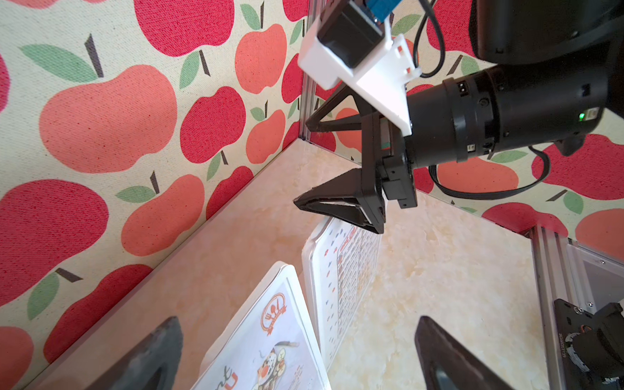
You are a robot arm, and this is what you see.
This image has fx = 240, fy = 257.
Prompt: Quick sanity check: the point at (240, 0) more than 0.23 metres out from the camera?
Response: yes

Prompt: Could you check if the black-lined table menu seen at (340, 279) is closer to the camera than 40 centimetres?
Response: yes

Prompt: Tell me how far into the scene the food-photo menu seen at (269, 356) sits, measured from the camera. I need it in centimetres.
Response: 19.9 centimetres

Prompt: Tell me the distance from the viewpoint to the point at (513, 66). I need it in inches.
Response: 6.0 inches

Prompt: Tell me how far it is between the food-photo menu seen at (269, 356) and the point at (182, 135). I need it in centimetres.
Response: 39.5 centimetres

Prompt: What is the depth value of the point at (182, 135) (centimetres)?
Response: 44.0 centimetres

